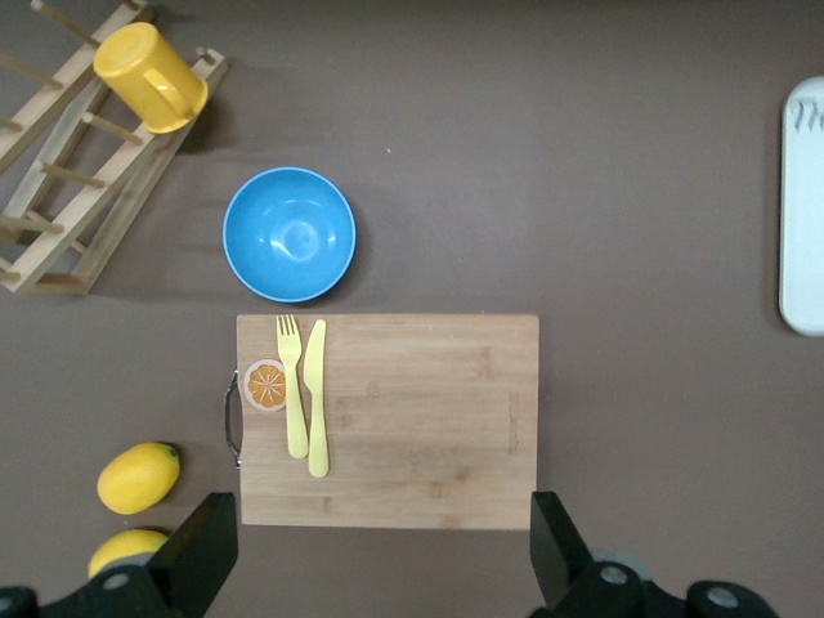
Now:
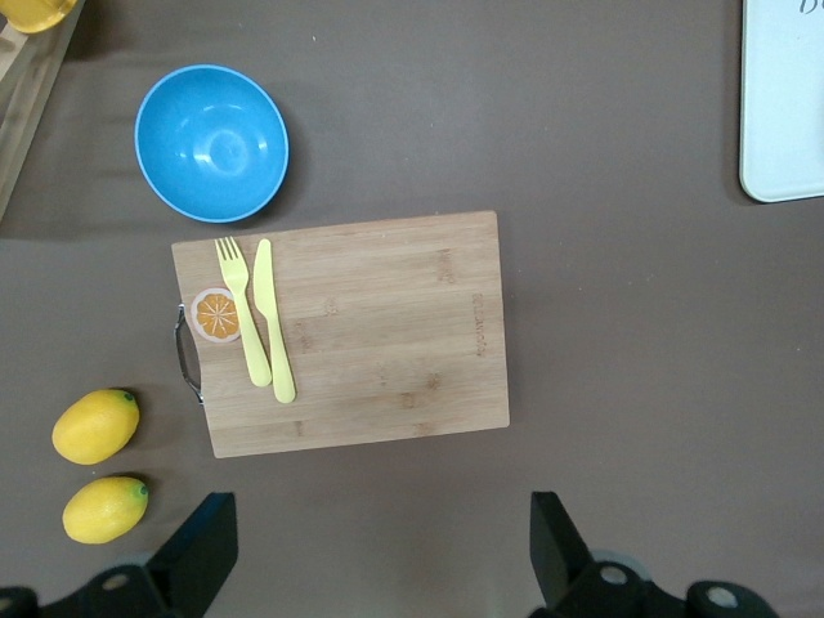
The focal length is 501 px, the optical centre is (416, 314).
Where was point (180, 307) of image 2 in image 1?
[235, 373]
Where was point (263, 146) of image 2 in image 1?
[332, 238]
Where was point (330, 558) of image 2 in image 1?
out of view
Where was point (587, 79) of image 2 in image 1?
[633, 204]
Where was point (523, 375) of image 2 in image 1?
[553, 478]
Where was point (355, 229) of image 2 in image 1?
[405, 319]
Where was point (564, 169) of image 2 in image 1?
[606, 283]
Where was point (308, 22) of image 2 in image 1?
[385, 137]
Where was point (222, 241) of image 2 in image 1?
[282, 317]
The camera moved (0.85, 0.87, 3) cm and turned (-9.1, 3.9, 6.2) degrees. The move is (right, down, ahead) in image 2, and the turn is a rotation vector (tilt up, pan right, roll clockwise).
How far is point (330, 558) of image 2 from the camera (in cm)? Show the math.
Same point in image 1: out of view, so can't triangulate
Depth ≈ 59.4 cm
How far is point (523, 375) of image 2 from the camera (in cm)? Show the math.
Same point in image 1: (553, 478)
Lens distortion: small
With the camera's turn undone = (553, 478) rotated by (9.1, -3.9, -6.2) degrees = (525, 379)
Parallax in y = 379 - 375 = 4 px, too small to triangulate
Depth ≈ 55.8 cm
